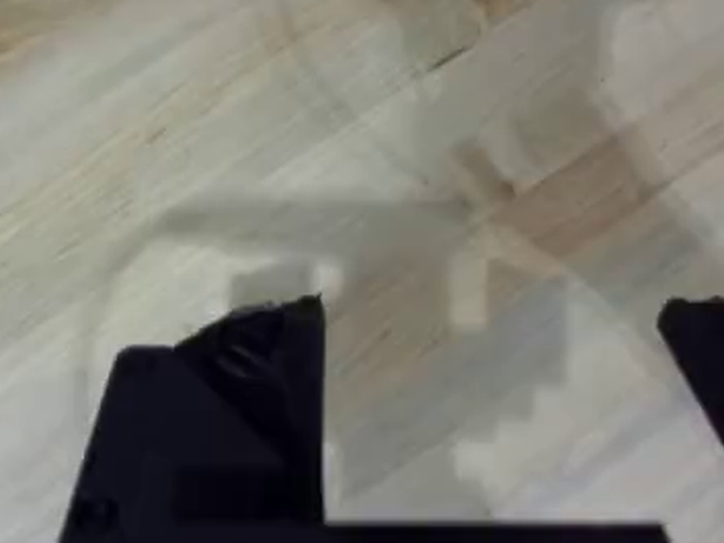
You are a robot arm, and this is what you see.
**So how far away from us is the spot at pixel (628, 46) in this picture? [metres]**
About 0.455 metres.

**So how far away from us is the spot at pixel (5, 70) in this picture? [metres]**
About 0.423 metres.

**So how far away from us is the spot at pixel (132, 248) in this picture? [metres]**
About 0.426 metres.

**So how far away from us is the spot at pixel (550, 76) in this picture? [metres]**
About 0.450 metres.

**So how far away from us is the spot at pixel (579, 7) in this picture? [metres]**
About 0.454 metres.

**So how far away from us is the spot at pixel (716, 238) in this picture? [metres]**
About 0.455 metres.

